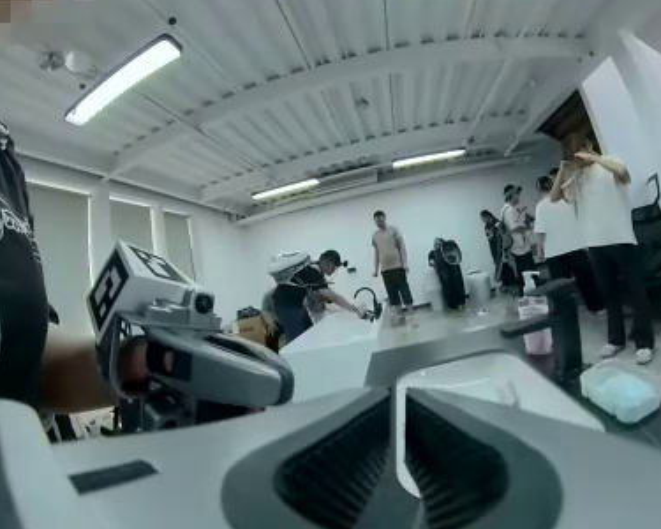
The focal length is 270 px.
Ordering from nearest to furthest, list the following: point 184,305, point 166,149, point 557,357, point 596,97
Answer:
1. point 184,305
2. point 557,357
3. point 596,97
4. point 166,149

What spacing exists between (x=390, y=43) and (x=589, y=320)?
3118mm

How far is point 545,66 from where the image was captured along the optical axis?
182.1 cm

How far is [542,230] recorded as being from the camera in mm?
2018

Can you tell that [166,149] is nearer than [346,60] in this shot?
No

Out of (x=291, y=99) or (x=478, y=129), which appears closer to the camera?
(x=291, y=99)

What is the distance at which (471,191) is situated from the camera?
3858 mm

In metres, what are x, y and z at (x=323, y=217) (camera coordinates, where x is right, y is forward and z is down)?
(-0.131, 4.521, -0.791)

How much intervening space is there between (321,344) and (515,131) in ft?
12.944

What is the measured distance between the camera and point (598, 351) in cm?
127.1

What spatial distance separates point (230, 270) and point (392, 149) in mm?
3655

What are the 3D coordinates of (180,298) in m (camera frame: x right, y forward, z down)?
(-0.144, 0.249, 0.033)

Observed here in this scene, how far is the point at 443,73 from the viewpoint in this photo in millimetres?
2165

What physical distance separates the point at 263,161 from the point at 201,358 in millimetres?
4011

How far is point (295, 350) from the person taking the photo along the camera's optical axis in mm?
1840

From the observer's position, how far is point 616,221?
104.3cm

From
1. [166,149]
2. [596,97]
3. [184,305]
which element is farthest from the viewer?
[166,149]

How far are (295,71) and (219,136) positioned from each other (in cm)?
129.2

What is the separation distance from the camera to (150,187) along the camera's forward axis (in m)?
3.330

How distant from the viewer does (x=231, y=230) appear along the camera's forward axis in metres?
5.110

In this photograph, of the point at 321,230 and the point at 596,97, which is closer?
the point at 596,97

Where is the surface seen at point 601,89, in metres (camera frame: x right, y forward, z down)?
(2.673, 1.507, -1.861)

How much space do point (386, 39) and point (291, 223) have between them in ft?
10.886
